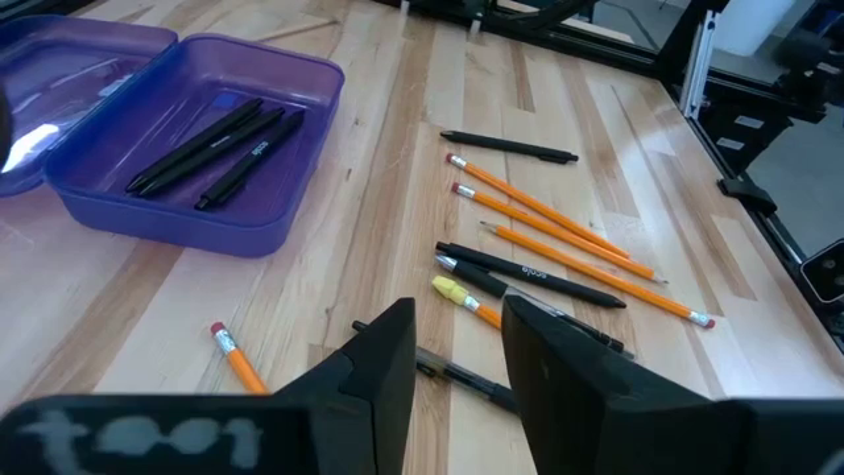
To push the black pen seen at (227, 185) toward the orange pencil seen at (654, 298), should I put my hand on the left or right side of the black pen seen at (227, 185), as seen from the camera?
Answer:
Left.
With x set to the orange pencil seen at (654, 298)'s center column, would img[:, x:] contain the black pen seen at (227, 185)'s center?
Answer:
No.
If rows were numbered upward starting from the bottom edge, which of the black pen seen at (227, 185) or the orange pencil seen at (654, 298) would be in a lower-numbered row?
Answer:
The orange pencil.
